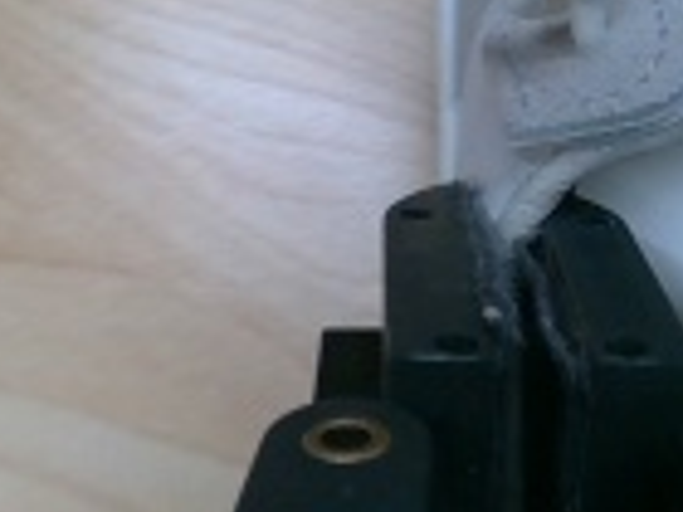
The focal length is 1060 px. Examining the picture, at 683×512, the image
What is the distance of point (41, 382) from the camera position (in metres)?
0.163

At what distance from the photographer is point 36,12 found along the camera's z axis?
0.185m

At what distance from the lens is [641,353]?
0.079 metres

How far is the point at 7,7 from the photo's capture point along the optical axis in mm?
186

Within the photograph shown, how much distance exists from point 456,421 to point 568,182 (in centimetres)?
3.3

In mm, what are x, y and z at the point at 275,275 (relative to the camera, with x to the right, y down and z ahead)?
(-10, 3, 167)

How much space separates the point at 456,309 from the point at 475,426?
0.010 meters

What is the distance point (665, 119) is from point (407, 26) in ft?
0.307

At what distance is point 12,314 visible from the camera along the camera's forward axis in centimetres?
16.7

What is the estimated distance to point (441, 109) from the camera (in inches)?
6.87

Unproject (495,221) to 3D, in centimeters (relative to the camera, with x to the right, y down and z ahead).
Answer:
(1.5, -0.3, 10.4)

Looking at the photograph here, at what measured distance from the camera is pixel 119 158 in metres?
0.175

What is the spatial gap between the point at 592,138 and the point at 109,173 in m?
0.098

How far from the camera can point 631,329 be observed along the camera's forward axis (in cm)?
8.1

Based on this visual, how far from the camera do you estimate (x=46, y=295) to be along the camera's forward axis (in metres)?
0.168

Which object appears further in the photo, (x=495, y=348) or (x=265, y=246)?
(x=265, y=246)

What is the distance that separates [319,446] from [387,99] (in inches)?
4.41

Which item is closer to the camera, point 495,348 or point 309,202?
point 495,348

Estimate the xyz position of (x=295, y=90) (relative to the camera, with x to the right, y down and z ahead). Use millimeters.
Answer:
(-7, -28, 179)
